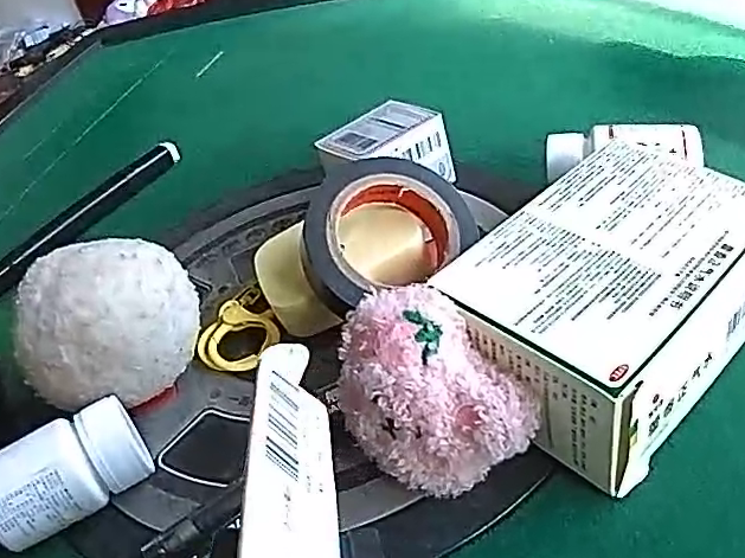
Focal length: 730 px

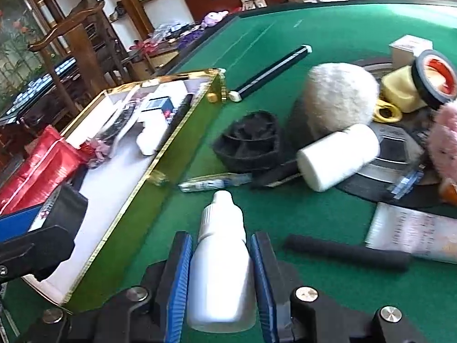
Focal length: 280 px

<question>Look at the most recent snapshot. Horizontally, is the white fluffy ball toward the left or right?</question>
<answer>right</answer>
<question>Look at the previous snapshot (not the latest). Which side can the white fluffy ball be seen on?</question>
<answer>left</answer>
